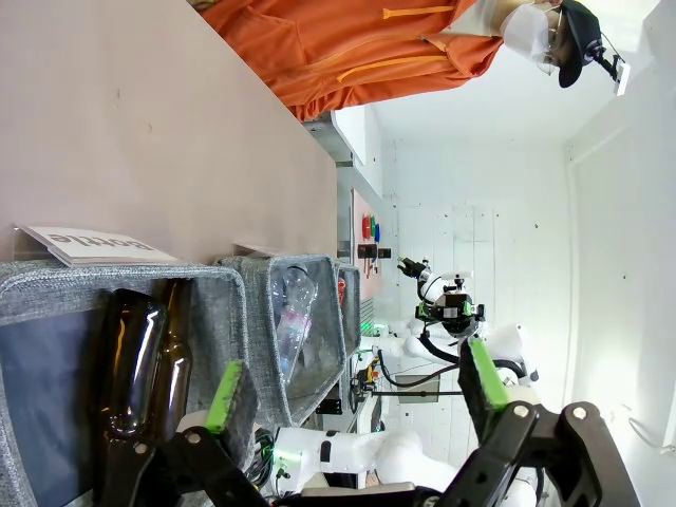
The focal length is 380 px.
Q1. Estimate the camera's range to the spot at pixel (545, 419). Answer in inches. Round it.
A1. It's about 4 in away.

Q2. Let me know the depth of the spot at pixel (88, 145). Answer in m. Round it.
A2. Estimated at 0.26 m.

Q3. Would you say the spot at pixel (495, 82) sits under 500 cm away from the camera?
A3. yes

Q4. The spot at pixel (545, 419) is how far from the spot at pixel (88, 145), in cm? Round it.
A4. Around 35 cm, point to point.

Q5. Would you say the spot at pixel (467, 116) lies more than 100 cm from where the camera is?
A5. yes

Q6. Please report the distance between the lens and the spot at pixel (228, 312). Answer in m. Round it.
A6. It's about 0.39 m away.

